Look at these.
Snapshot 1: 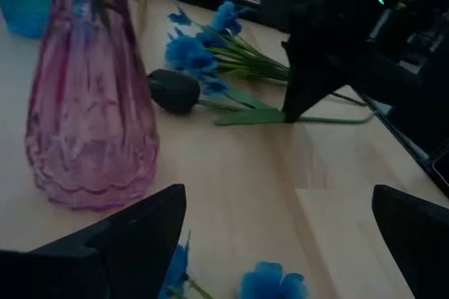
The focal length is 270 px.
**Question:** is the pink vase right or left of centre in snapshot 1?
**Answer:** left

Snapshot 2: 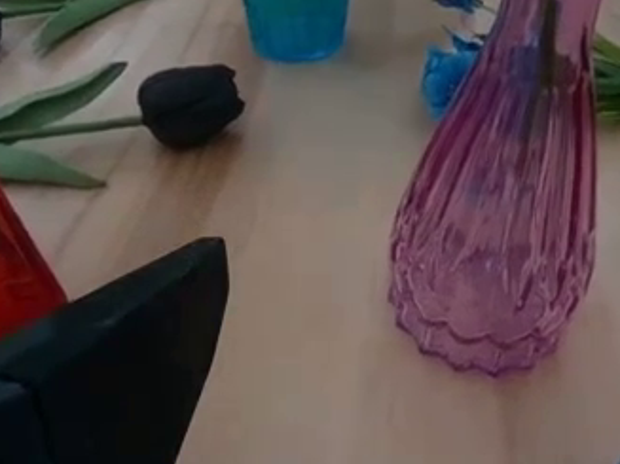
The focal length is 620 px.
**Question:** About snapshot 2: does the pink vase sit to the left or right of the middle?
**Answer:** right

